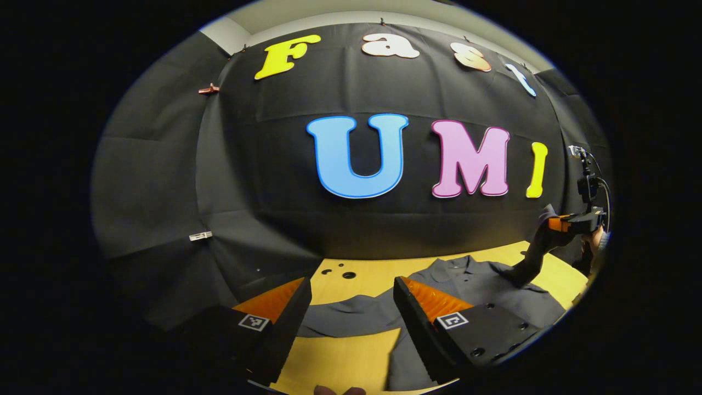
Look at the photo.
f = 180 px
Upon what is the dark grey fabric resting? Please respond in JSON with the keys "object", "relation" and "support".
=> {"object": "dark grey fabric", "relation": "on", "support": "yellow tabletop"}
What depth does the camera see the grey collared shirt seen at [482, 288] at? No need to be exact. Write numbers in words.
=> Fifteen inches
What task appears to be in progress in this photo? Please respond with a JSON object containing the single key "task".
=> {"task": "handling or folding a dark grey garment with grippers"}
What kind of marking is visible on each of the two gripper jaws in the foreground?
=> A black-and-white square fiducial marker
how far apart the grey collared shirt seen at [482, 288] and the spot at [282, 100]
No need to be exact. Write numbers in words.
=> Forty inches
